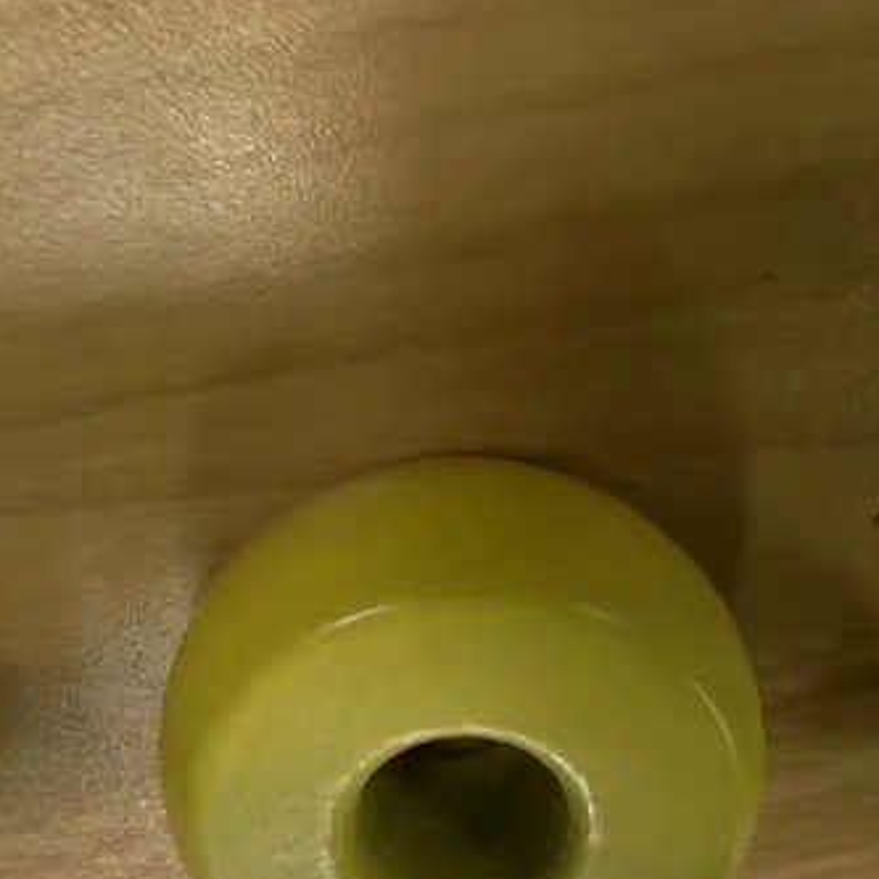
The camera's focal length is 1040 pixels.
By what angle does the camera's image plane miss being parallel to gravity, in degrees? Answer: approx. 65°
